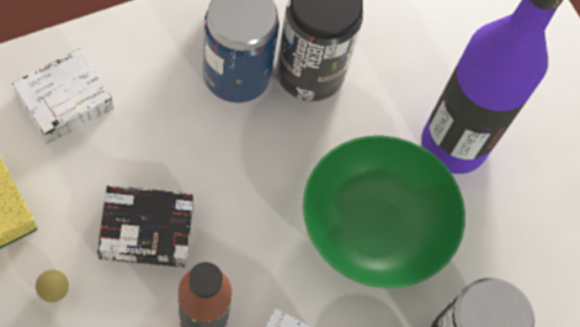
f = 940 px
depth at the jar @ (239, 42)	37 inches
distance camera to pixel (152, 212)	38 inches
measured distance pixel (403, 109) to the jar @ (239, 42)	9 inches
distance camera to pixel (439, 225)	39 inches
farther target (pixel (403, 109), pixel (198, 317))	pixel (403, 109)
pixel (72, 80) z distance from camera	40 inches
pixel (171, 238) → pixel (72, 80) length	8 inches
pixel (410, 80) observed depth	43 inches
